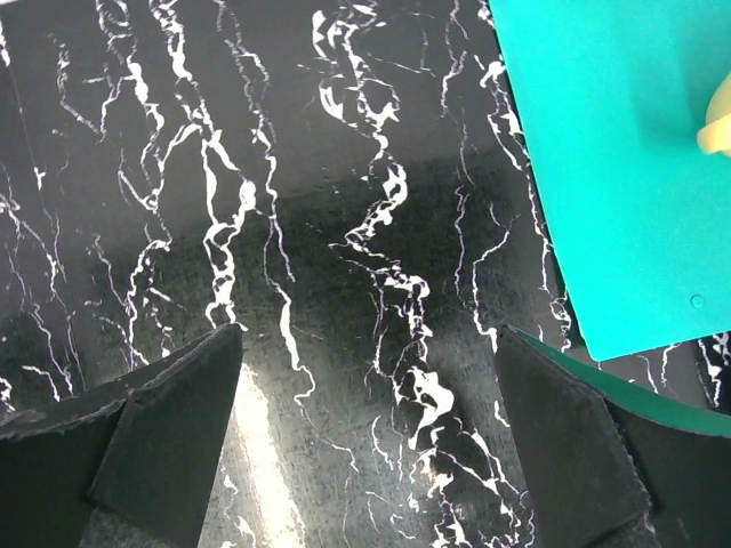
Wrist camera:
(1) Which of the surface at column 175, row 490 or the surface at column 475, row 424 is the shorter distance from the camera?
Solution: The surface at column 175, row 490
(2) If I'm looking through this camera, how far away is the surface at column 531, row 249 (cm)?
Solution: 30.9 cm
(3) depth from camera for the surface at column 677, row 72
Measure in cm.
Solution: 29.6 cm
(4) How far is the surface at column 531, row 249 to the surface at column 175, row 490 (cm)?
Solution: 27.0 cm
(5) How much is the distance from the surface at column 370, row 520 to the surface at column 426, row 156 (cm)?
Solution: 26.2 cm
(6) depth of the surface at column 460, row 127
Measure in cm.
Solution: 31.1 cm
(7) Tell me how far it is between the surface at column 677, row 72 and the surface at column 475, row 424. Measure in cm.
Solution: 27.5 cm
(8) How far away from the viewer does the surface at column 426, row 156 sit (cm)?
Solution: 31.3 cm
